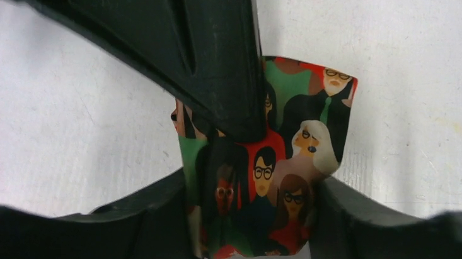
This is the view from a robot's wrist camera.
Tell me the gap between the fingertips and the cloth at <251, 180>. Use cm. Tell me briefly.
From the fingertips, the distance to the cloth at <251, 180> comes to 4.7cm.

